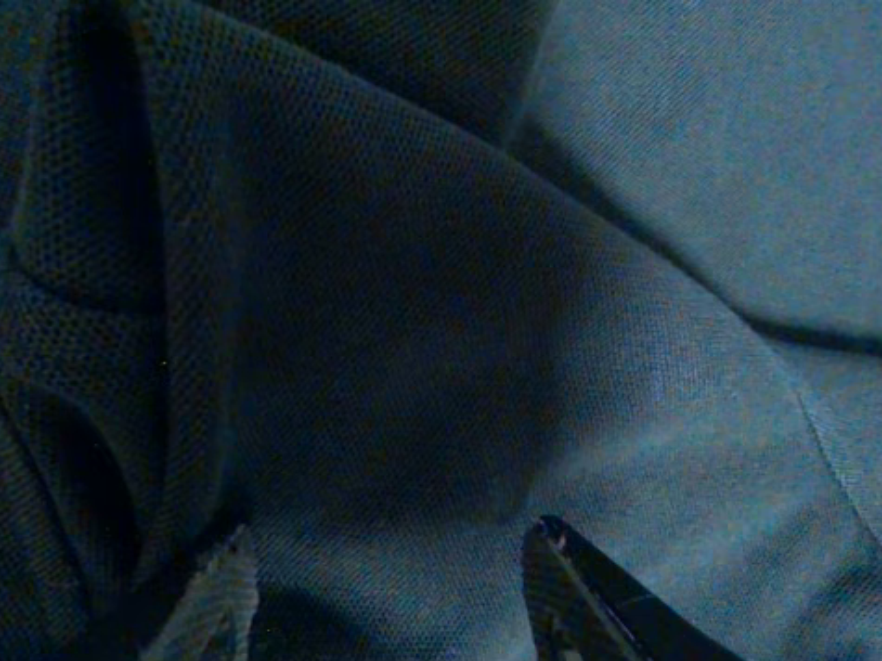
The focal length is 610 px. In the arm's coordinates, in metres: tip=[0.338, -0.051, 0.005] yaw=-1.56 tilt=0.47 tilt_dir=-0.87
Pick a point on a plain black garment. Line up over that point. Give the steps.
Plain black garment: at (400, 275)
Going straight down, the gripper lands at: (365, 523)
Error right in the picture ≈ 0.005 m
Error up in the picture ≈ 0.042 m
Picture right, in the arm's axes = (cos(yaw), sin(yaw)) = (cos(-1.56), sin(-1.56)) = (0.011, -1.000)
Picture up, in the arm's axes = (-sin(yaw), cos(yaw)) = (1.000, 0.011)
Move = error right · picture right + error up · picture up = 0.005 · (0.011, -1.000) + 0.042 · (1.000, 0.011) = (0.042, -0.005) m
Goal = tip + move = (0.338, -0.051) + (0.042, -0.005) = (0.380, -0.056) m
Length of the move = √(0.042² + (-0.005)²) = 0.042 m
Lined up before the move (within 0.02 m)? 0.042 ≥ 0.02, so no
